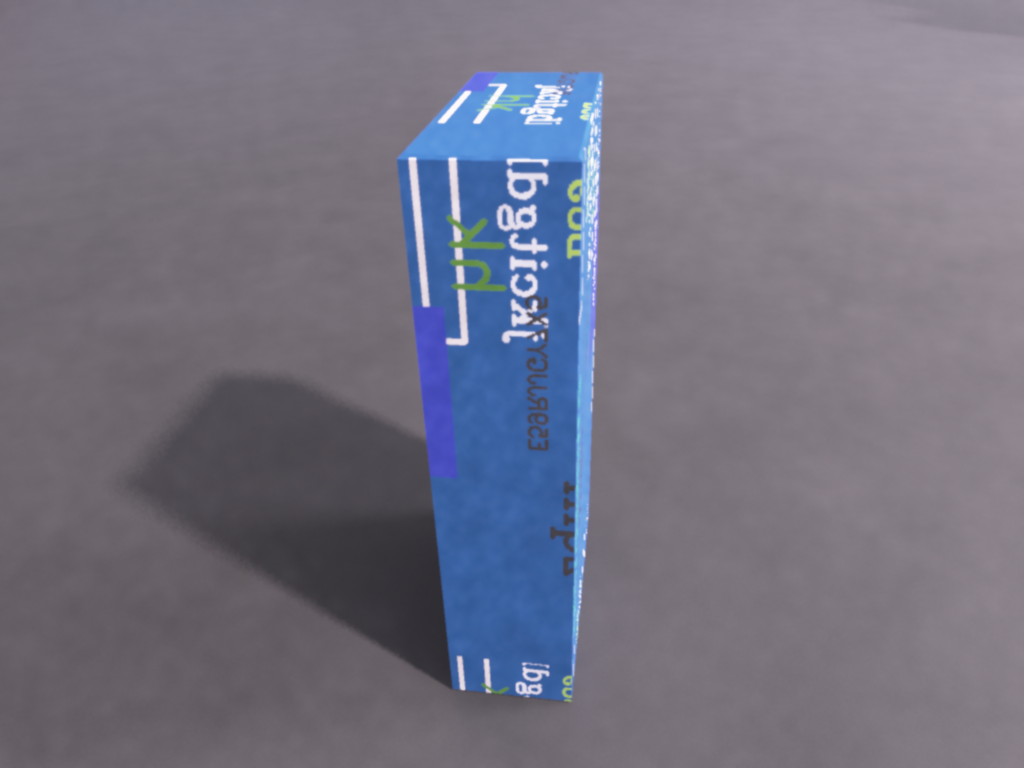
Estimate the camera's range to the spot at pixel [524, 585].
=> 0.227m
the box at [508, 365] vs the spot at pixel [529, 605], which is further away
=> the spot at pixel [529, 605]
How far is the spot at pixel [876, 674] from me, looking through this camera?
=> 0.259m
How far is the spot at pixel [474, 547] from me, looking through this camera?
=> 0.222m
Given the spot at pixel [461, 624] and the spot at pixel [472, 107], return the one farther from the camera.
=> the spot at pixel [461, 624]
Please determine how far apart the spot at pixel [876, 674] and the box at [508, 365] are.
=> 0.173m
